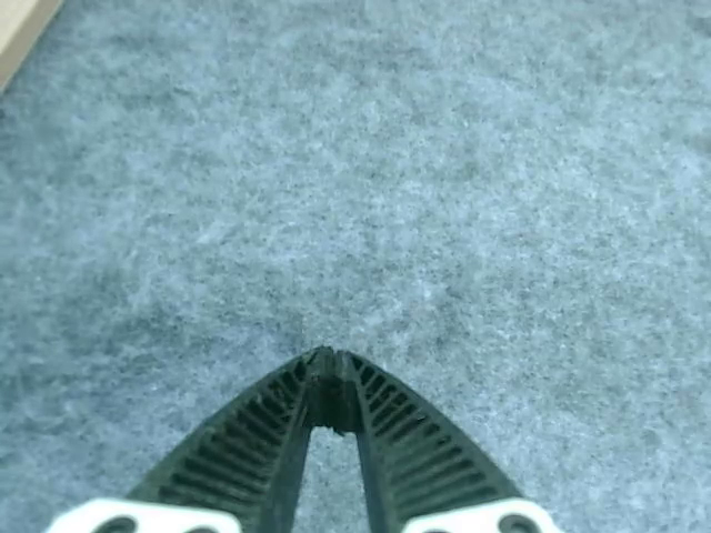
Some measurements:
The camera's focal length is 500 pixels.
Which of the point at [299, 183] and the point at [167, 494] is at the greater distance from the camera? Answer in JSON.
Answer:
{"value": "point at [299, 183]"}
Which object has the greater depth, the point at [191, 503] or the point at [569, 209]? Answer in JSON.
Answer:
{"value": "point at [569, 209]"}
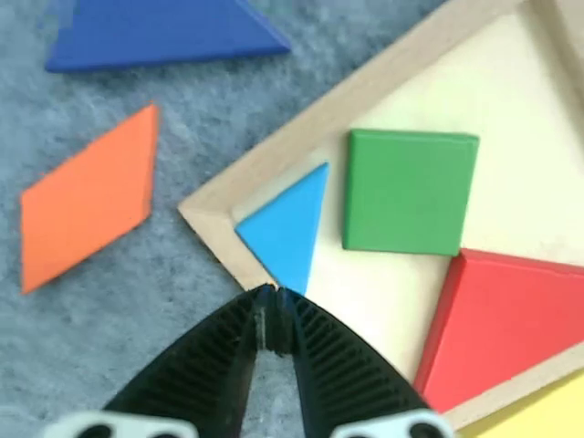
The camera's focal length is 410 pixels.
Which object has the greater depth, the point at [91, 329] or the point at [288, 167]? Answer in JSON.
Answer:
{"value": "point at [91, 329]"}
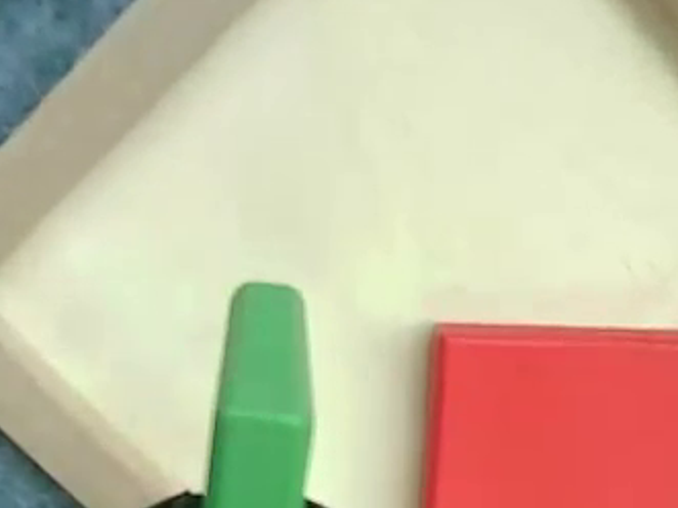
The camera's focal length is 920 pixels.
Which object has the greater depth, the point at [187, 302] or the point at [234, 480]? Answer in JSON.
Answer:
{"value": "point at [187, 302]"}
